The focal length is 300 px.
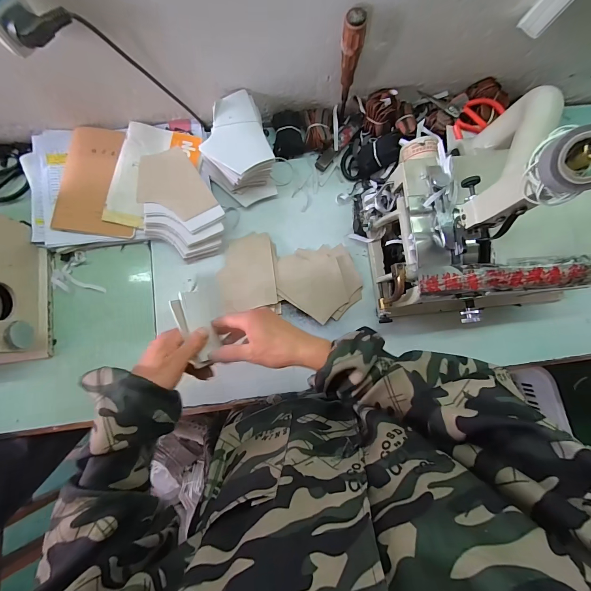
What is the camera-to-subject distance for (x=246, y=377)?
0.559 meters

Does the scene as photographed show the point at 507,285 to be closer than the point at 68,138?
Yes

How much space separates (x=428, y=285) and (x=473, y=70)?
17.11 inches

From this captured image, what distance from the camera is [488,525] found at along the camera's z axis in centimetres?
19.6

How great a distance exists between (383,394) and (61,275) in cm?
59.1

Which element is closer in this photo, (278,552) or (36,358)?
(278,552)

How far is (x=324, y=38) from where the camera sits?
481 millimetres

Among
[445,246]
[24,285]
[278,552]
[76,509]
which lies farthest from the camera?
[24,285]

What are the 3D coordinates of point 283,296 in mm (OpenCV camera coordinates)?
(-23, 3, 552)

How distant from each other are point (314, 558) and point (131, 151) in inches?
25.95

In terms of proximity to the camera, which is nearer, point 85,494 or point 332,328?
point 85,494

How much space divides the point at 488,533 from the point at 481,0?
63.5 cm

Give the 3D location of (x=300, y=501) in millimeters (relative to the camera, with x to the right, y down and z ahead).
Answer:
(4, 177, 260)

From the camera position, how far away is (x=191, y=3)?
442 mm

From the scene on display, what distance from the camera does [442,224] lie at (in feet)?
1.471

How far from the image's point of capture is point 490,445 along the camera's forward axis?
11.00 inches

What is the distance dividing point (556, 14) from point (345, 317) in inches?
20.44

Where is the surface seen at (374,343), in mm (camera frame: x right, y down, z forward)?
(90, 54, 345)

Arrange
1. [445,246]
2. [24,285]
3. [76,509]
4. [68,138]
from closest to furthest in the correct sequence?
[76,509], [445,246], [24,285], [68,138]

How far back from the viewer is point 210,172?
583 millimetres

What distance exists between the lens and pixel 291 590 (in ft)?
0.635

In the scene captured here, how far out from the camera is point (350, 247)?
23.49 inches

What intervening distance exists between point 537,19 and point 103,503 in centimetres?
80.2
